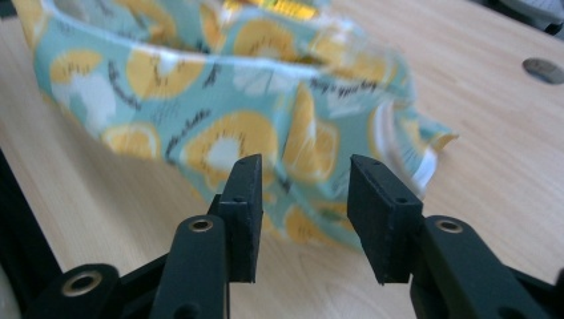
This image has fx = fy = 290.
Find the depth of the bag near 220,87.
15.1 cm, roughly.
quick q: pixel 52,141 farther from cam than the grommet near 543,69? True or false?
False.
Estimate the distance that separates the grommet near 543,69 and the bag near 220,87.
They're about 41.1 cm apart.
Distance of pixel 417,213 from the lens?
It's roughly 7.3 cm from the lens.
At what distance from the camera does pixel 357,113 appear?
The depth is 15.7 cm.
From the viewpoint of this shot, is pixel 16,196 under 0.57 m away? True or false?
True.
